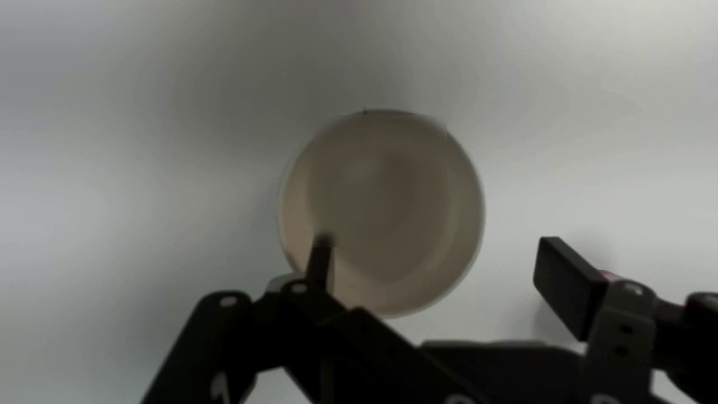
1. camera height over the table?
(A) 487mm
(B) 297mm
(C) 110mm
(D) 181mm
B
